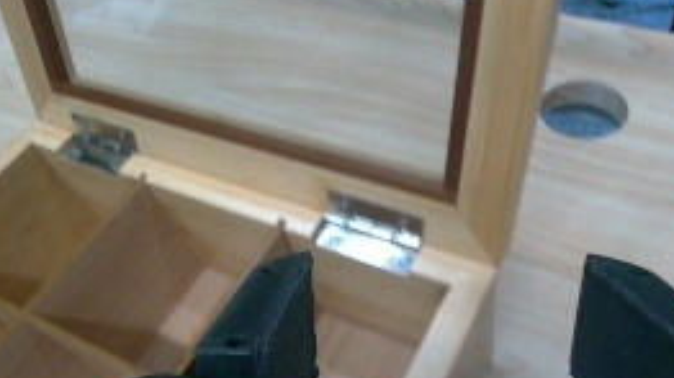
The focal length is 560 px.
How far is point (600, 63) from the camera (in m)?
0.34
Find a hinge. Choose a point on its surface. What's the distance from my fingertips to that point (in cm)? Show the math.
Where the fingertips would meet: pixel (434, 304), depth ≈ 11.2 cm
Hinge: pixel (369, 232), depth ≈ 19.8 cm
Ahead = object depth - fingertip depth = 19.8 - 11.2 = 8.6 cm
Right of the fingertips ≈ -1.6 cm
Down from the fingertips ≈ -2.0 cm
Total distance = sqrt(ahead^2 + right^2 + down^2) = sqrt(8.6^2 + (-1.6)^2 + (-2.0)^2) = 9.0 cm
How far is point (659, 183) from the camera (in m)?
0.29
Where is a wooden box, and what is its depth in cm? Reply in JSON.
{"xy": [214, 155], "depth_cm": 21.7}
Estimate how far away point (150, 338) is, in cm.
26.2
